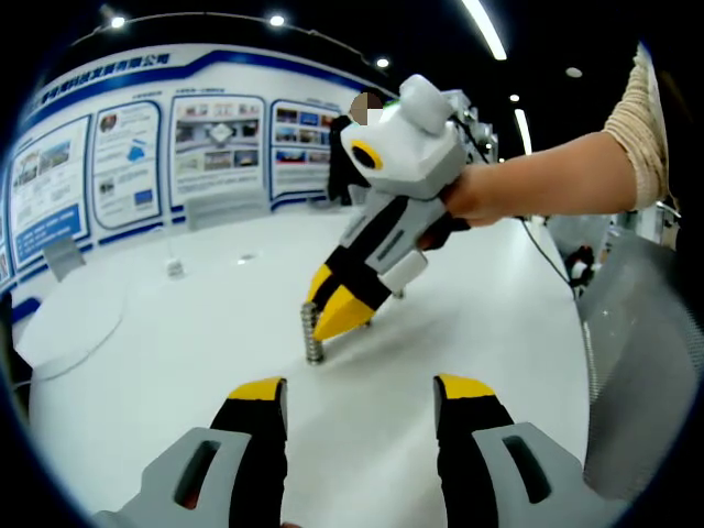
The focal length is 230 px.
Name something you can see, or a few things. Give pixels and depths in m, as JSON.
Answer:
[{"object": "spring", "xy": [310, 333], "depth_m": 0.185}]

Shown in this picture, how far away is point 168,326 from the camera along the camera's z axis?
0.22 meters

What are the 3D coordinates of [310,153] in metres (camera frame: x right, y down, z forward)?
(-0.507, -1.301, 2.350)

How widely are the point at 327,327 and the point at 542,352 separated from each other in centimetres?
23.1

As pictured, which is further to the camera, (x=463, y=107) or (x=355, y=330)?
(x=463, y=107)

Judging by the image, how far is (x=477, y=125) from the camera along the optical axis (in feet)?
7.30

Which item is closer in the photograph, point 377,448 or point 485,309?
point 377,448

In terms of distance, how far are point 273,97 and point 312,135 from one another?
664 mm

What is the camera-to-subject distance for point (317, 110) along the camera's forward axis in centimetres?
221.2

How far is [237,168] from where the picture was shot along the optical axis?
1.83 metres

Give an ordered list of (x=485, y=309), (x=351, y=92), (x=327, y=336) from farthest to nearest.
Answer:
(x=351, y=92), (x=485, y=309), (x=327, y=336)

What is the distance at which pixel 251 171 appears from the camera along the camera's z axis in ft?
6.37

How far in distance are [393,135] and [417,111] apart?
2.3cm

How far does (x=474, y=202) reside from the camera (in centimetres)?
15.7

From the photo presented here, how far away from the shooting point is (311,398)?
0.518 ft

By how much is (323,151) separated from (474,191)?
8.860 ft

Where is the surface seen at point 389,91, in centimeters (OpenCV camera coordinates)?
(53.6, -282.3, 289.3)

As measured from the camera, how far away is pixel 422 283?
359mm
